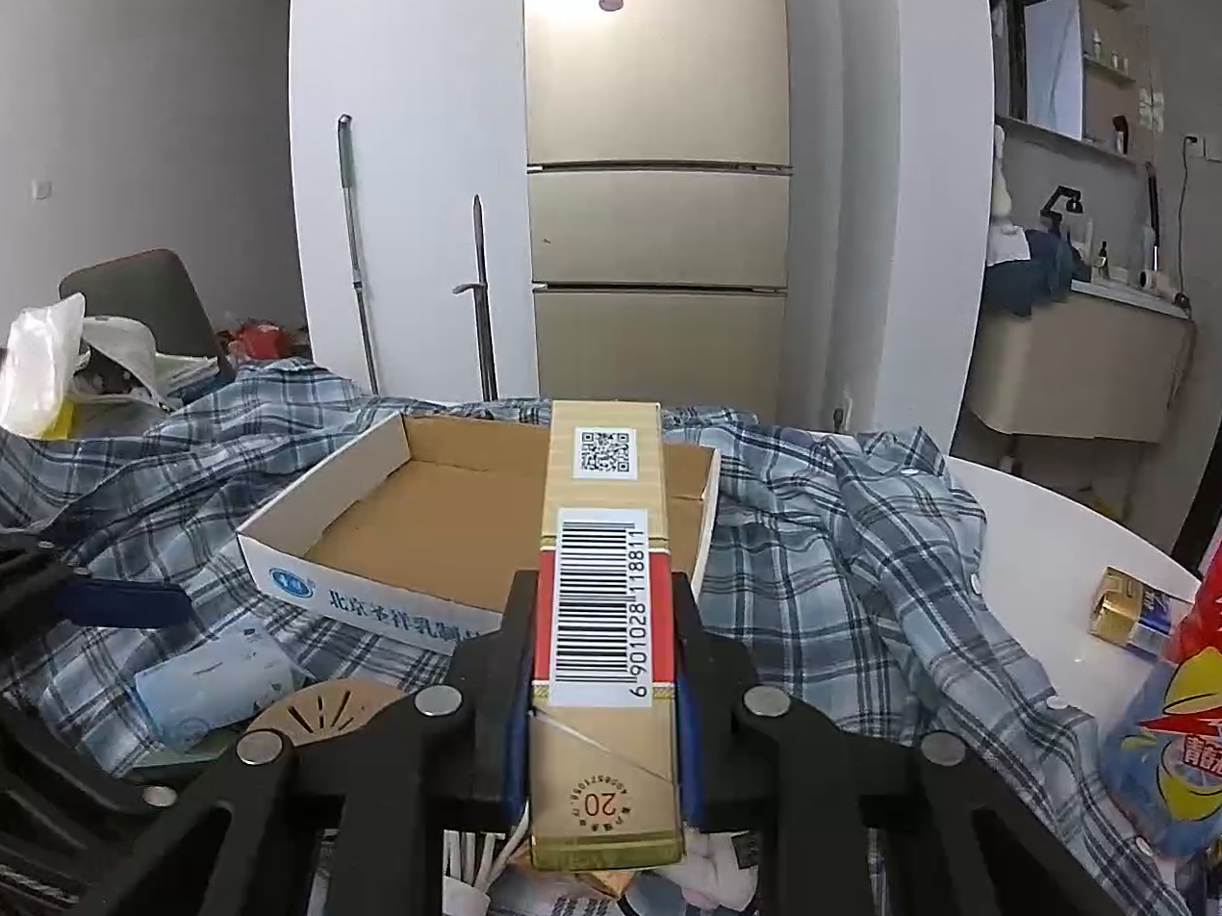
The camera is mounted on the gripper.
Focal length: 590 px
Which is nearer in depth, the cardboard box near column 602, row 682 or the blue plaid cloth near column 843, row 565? cardboard box
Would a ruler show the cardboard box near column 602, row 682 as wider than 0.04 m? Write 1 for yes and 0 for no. 0
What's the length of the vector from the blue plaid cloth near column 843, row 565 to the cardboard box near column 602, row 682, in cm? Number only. 26.4
